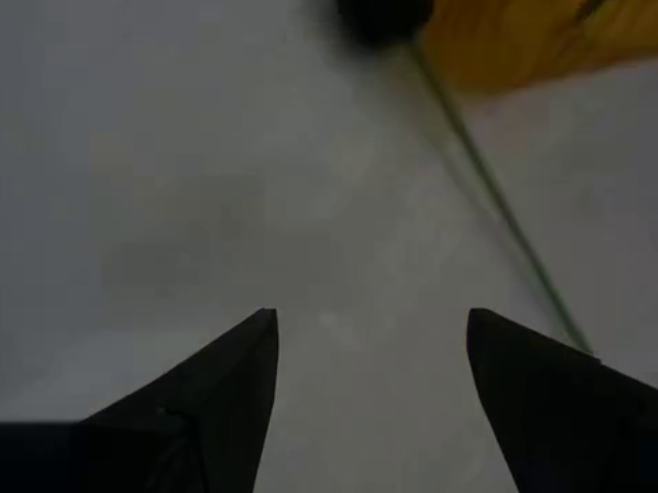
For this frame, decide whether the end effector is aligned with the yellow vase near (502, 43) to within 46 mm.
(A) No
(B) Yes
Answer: A
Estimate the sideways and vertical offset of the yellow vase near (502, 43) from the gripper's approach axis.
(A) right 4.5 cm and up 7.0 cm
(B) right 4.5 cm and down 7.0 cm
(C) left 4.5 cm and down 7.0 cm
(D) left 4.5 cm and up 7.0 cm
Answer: A
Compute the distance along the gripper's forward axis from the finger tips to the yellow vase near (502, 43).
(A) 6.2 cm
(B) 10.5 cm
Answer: A
